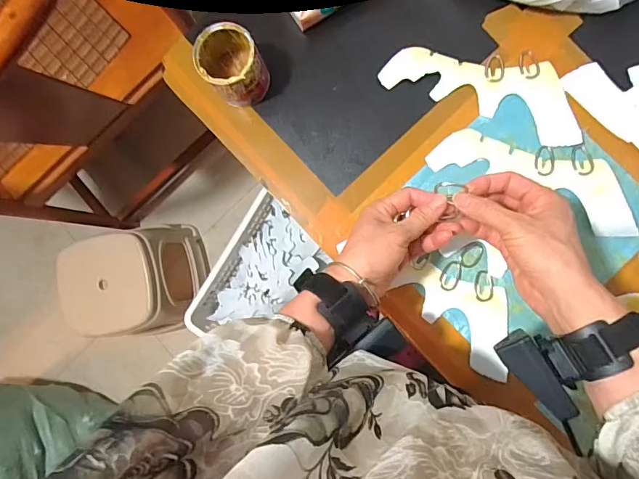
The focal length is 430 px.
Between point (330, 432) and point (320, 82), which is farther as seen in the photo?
point (320, 82)

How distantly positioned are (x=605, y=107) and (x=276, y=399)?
444 millimetres

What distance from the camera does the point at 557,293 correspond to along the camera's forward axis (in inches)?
12.76

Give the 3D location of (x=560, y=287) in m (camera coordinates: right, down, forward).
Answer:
(0.180, 0.036, 0.321)

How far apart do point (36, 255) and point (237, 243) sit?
70.2 cm

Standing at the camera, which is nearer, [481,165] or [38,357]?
[481,165]

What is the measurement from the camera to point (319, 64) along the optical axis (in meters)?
0.497

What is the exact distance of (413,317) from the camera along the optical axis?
472 mm

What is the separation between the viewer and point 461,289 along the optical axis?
466mm

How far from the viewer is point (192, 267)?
115.3 cm

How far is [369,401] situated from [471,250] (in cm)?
25.6

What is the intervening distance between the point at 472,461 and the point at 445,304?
0.751 feet

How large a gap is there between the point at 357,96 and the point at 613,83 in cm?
26.8

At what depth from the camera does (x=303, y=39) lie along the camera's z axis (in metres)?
0.500

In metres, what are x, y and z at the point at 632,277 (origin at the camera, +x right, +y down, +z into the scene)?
(0.327, 0.040, 0.448)

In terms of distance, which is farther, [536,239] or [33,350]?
[33,350]

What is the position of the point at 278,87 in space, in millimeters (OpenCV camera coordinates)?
(-48, -178, 502)

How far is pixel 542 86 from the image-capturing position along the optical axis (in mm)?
460

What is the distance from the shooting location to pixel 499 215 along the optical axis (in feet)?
1.166

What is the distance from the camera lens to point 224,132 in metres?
0.501

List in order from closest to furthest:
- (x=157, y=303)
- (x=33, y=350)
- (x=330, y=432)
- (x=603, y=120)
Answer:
(x=330, y=432)
(x=603, y=120)
(x=157, y=303)
(x=33, y=350)

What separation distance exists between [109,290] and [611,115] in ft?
3.286

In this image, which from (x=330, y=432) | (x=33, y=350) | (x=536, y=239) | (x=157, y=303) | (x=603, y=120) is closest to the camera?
(x=330, y=432)
